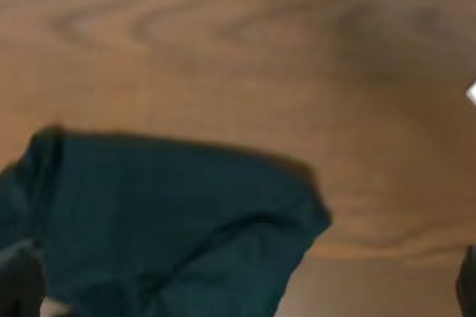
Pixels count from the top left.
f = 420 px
How far does the black fabric located at x=173, y=226 sit from the gripper fingertips? Answer in centimetres. 34.9
